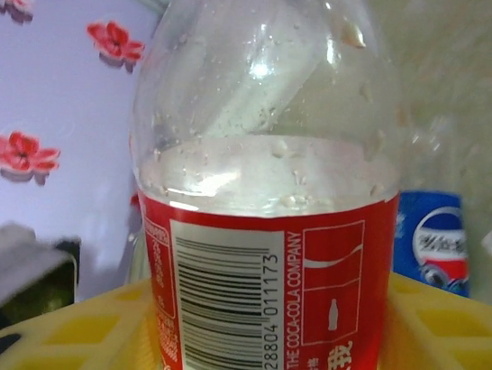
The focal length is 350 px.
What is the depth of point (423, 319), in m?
0.067
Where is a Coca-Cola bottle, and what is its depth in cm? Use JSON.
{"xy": [298, 209], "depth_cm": 5.6}
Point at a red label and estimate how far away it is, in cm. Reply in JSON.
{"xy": [267, 293], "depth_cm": 5.8}
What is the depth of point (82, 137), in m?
0.678
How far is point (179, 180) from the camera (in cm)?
6.3
